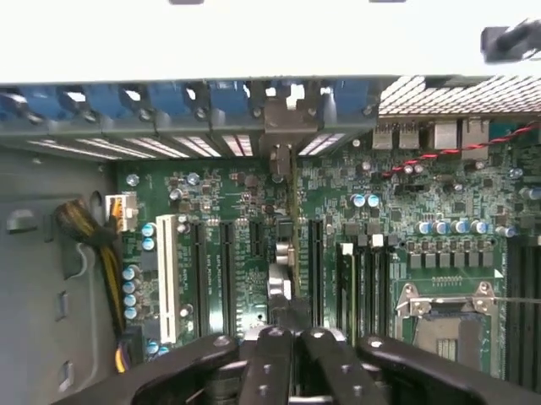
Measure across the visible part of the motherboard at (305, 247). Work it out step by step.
Physical span: about 27.2 cm
Opposite edges: (122, 238), (506, 258)
Span in pixels = sqrt((506 - 122)^2 + (258 - 238)^2) = 385 px
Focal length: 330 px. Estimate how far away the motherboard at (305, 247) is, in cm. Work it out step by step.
Depth = focal length * physical span / span in pixels = 330 * 27.2 / 385 = 23.3 cm
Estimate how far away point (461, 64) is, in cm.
8.3
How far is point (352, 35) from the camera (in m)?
0.081
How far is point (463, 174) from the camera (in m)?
0.233
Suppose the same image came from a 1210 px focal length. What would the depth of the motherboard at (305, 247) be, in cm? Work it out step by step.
Depth = focal length * physical span / span in pixels = 1210 * 27.2 / 385 = 85.5 cm
